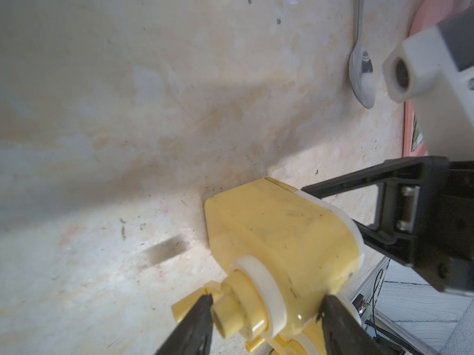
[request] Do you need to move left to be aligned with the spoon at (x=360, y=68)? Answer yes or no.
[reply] no
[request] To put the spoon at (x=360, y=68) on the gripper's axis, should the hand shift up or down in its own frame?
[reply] up
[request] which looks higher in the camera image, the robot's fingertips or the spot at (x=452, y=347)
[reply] the robot's fingertips
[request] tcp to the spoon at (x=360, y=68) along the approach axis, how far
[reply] 0.148 meters
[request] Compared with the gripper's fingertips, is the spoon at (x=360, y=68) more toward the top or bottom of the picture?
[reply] top
